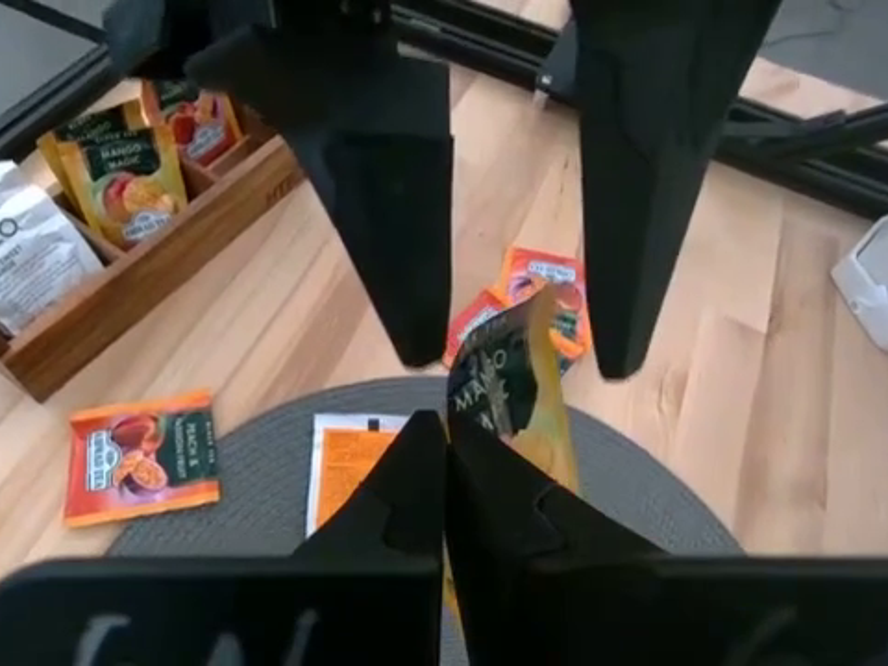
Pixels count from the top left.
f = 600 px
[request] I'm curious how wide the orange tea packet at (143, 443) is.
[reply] Roughly 2.9 inches.
